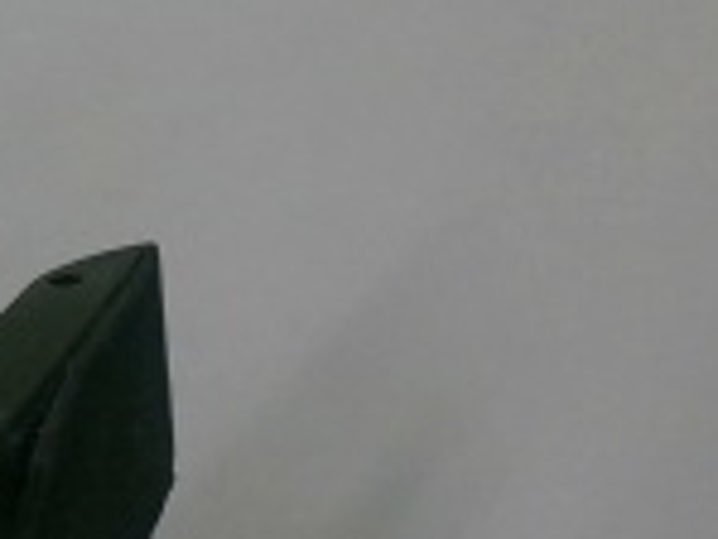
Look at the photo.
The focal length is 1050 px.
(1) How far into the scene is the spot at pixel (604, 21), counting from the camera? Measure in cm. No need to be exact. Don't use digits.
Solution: Twenty-three centimetres
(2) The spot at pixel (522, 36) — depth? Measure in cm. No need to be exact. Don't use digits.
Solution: Twenty-three centimetres
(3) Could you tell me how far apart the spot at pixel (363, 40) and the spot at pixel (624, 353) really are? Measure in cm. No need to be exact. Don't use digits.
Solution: Eight centimetres
